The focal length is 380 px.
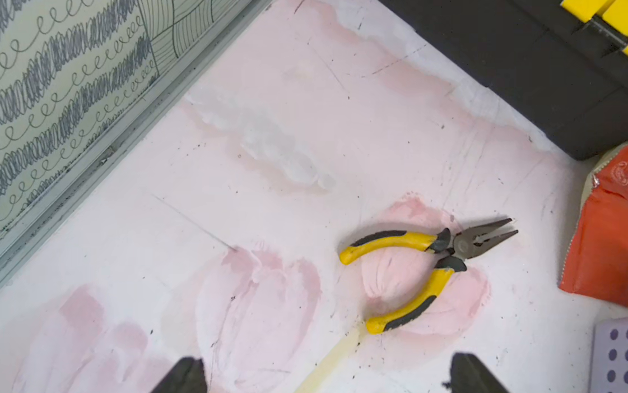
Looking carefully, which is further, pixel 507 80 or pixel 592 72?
pixel 507 80

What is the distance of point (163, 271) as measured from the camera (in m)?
0.284

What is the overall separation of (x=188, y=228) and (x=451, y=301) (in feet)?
0.707

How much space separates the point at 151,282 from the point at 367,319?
161 millimetres

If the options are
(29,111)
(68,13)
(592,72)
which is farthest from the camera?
(592,72)

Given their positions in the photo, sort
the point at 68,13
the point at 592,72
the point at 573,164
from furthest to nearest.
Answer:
the point at 573,164 > the point at 592,72 > the point at 68,13

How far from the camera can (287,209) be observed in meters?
0.312

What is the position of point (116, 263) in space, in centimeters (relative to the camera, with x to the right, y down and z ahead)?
(-14.2, 4.4, 28.2)

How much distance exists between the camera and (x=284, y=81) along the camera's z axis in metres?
0.348

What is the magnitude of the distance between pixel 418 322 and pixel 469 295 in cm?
5.1

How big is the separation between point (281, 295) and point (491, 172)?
223 millimetres

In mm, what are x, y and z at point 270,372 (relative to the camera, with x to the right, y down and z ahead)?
(-29, 113, 275)

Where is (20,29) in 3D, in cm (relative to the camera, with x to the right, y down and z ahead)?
(-17.4, -9.4, 22.3)

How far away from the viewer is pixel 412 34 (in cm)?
39.0

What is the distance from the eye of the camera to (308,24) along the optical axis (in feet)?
1.222

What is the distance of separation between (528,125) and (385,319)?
0.809 feet

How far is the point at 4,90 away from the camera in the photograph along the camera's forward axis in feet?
0.787

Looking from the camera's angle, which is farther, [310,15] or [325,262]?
[310,15]

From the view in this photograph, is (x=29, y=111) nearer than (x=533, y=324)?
Yes

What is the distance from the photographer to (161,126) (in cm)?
31.7

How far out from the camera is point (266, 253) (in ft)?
0.982

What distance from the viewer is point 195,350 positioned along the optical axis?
27.2 centimetres

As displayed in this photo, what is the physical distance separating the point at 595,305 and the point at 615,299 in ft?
0.061
